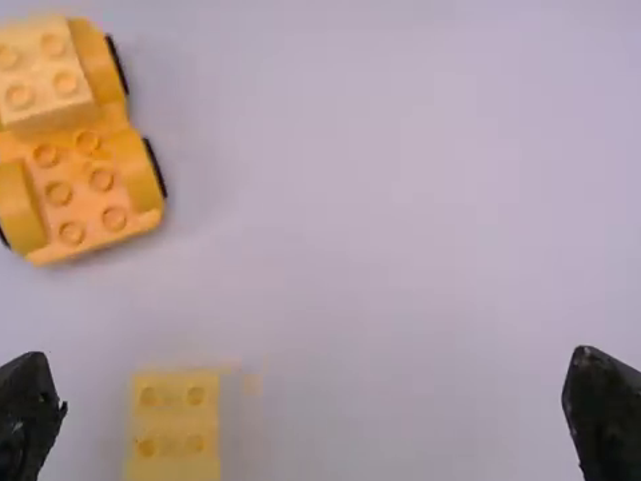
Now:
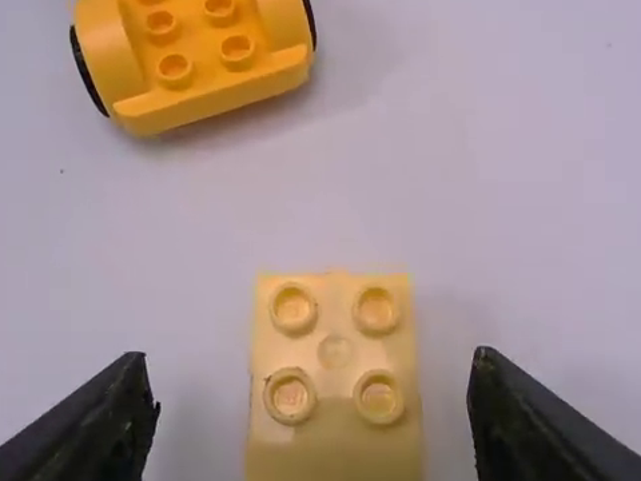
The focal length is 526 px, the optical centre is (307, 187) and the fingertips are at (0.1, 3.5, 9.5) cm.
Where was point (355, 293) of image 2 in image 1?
[185, 390]
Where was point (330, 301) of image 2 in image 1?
[172, 395]
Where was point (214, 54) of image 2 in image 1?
[97, 218]
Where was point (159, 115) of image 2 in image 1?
[58, 260]
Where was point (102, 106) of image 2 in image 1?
[10, 248]
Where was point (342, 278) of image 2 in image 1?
[179, 381]
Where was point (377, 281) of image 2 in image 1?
[197, 383]
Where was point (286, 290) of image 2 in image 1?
[148, 390]
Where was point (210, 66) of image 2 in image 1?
[94, 227]
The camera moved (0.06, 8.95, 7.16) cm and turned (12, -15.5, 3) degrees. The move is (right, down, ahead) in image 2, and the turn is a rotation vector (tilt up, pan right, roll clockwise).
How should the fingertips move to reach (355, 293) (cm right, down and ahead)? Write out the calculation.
Same point in image 1: (185, 390)
Lens distortion: small
Corrected for the turn = (185, 390) rotated by (-12, 15.5, -3) degrees = (339, 526)
Disparity in y = 526 − 293 = 233 px
Pixels from centre = 526 − 187 = 339 px
Depth = (focal length × move down − pixels from centre × move ahead) / disparity = (526 × 8.95 − 339 × 7.16) / 233 = (4707.7 − 2427.24) / 233 = 2280.46 / 233 = 9.8 cm
Right of the camera = (x − centre x) × depth / focal length = (355 − 307) × 9.8 / 526 = 0.9 cm
Down from the camera = (y − centre y) × depth / focal length = (293 − 187) × 9.8 / 526 = 2.0 cm
From the fingertips = (right, down, depth) − fingertips = (0.9, 2.0, 9.8) − (0.1, 3.5, 9.5) = (0.8, -1.5, 0.3) cm
Between the fingers? maybe
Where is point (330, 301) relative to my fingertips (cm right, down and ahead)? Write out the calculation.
Same point in image 1: (172, 395)
Lens distortion: small
Corrected for the turn = (172, 395) rotated by (-12, 15.5, -3) degrees = (326, 531)
Disparity in y = 531 − 301 = 230 px
Pixels from centre = 531 − 187 = 344 px
Depth = (focal length × move down − pixels from centre × move ahead) / disparity = (526 × 8.95 − 344 × 7.16) / 230 = (4707.7 − 2463.04) / 230 = 2244.66 / 230 = 9.8 cm
Right of the camera = (x − centre x) × depth / focal length = (330 − 307) × 9.8 / 526 = 0.4 cm
Down from the camera = (y − centre y) × depth / focal length = (301 − 187) × 9.8 / 526 = 2.1 cm
From the fingertips = (right, down, depth) − fingertips = (0.4, 2.1, 9.8) − (0.1, 3.5, 9.5) = (0.3, -1.4, 0.3) cm
Between the fingers? maybe
